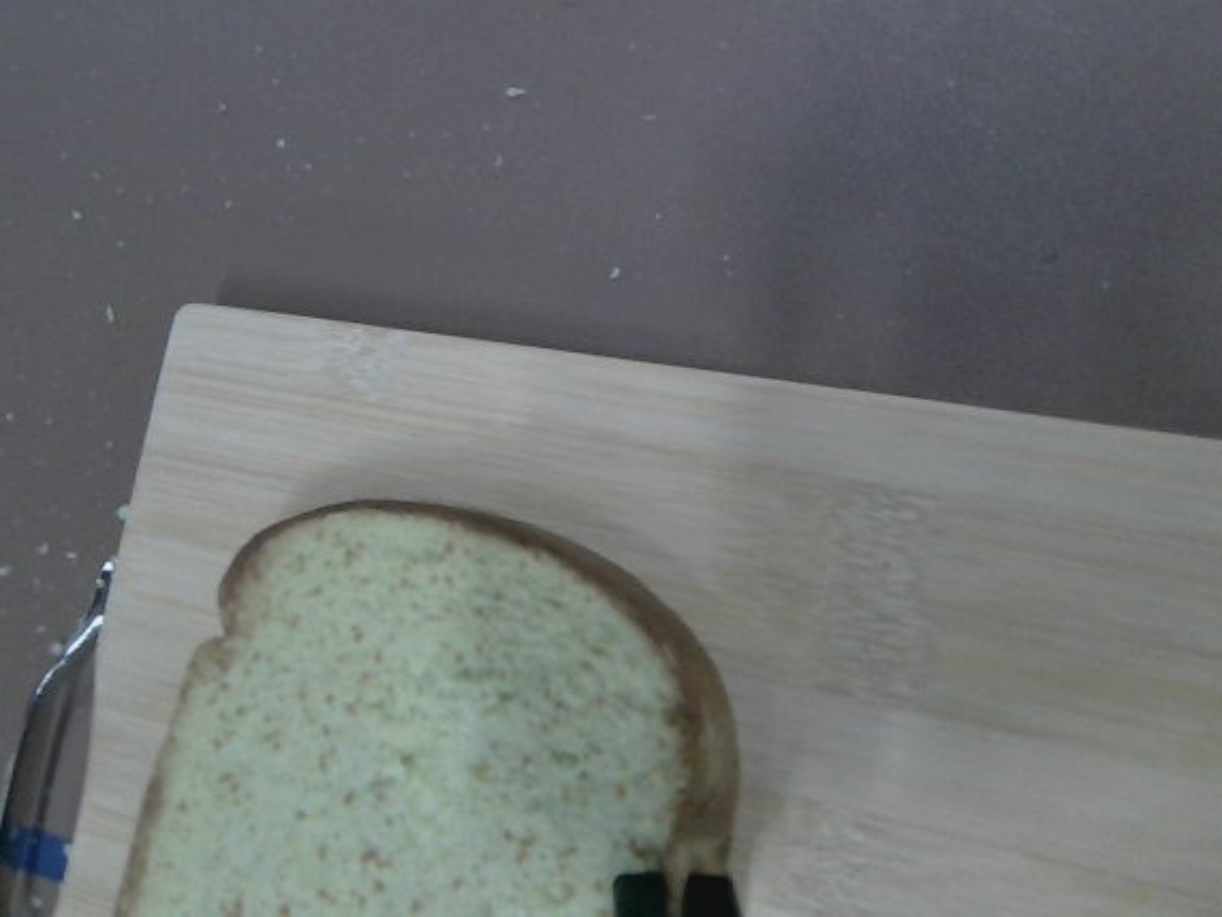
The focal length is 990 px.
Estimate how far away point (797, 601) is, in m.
0.186
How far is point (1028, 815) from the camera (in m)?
0.171
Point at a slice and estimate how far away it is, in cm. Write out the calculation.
Position in the image: (443, 715)
Edges: (178, 709), (727, 709)
Span in the image = 727 - 178 = 549 px
Actual span ~ 10.3 cm
Depth = focal length * actual span / span in the image = 990 * 10.3 / 549 = 18.6 cm
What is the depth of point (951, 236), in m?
0.201
